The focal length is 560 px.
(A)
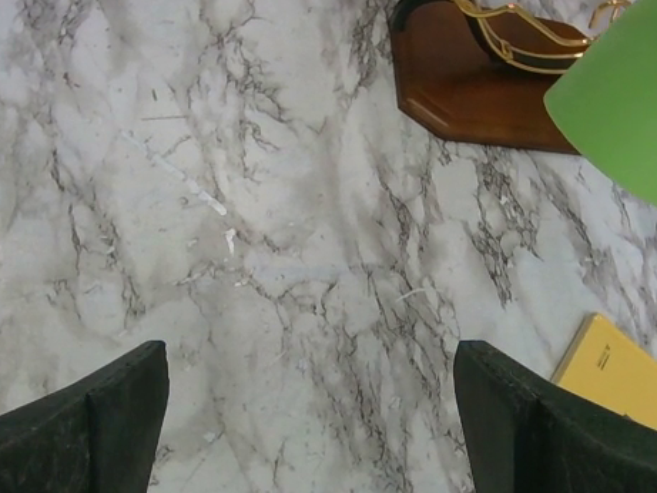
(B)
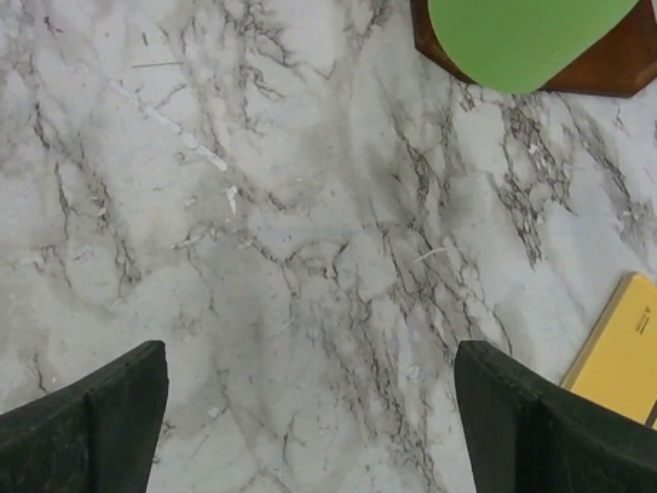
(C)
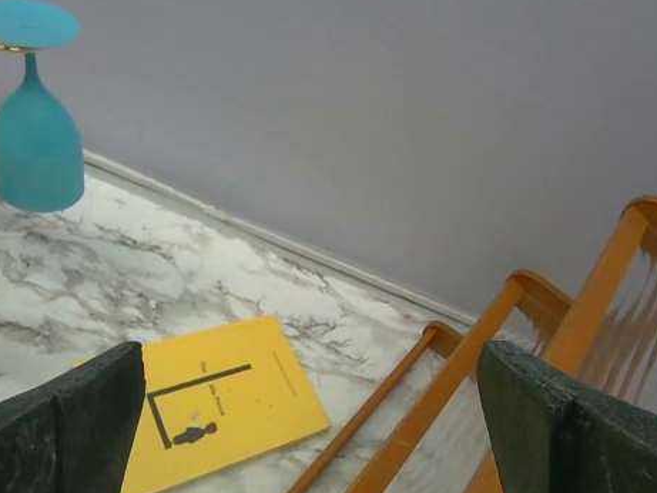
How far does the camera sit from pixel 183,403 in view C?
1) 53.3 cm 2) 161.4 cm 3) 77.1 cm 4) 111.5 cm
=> 1
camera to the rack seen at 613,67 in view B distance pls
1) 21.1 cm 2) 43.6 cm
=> 2
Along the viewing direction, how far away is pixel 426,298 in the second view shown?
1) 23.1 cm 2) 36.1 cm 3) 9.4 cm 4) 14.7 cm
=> 2
